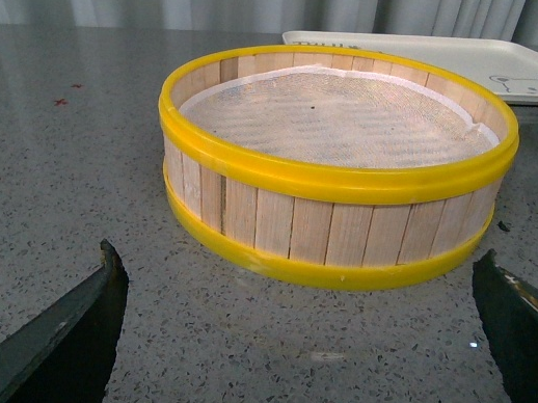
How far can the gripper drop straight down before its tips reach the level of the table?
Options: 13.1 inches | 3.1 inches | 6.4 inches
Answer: 3.1 inches
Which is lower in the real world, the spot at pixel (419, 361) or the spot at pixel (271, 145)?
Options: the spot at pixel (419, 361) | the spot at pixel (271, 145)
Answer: the spot at pixel (419, 361)
